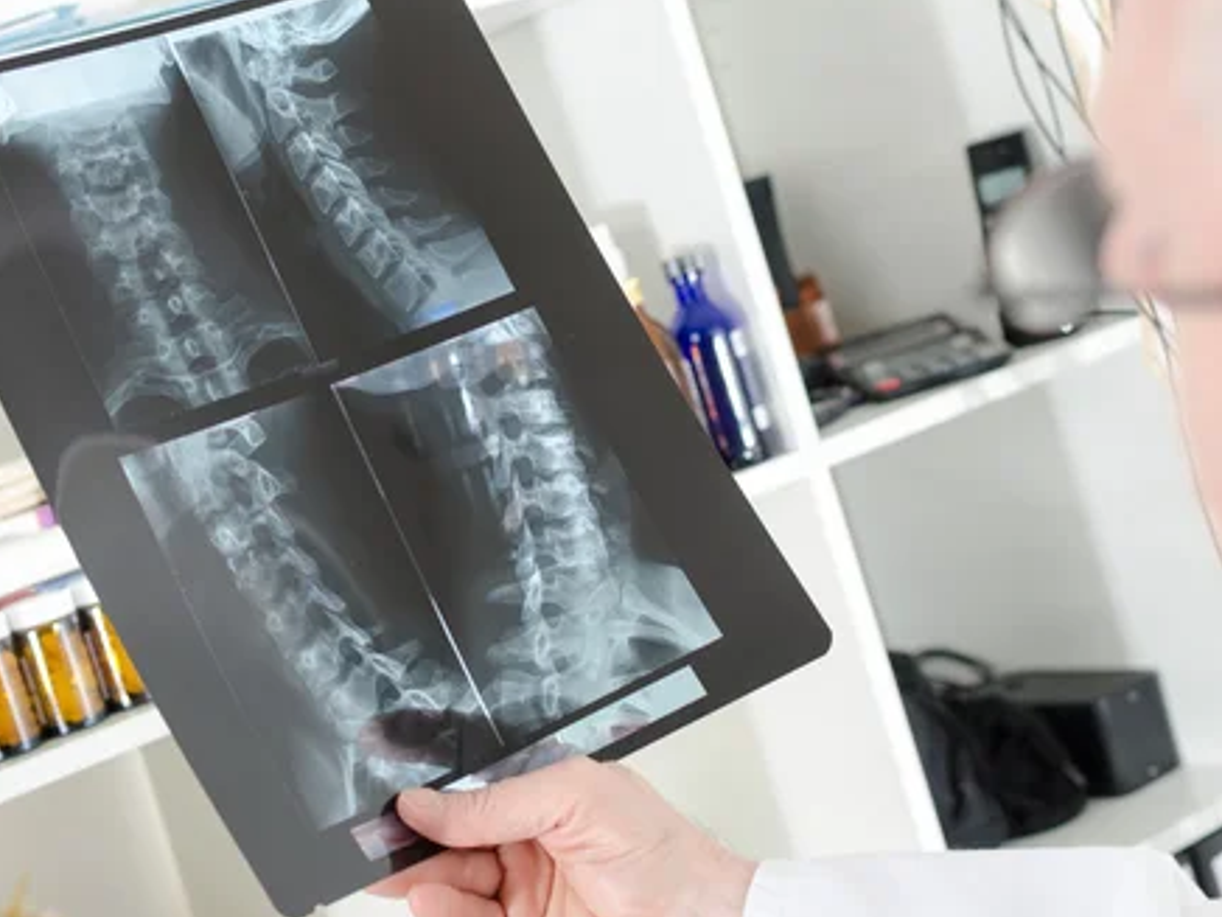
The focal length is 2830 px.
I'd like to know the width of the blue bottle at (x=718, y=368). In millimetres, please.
About 43 millimetres
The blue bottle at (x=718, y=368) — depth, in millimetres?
About 1871 millimetres
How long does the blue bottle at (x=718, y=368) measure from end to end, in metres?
About 0.144 metres
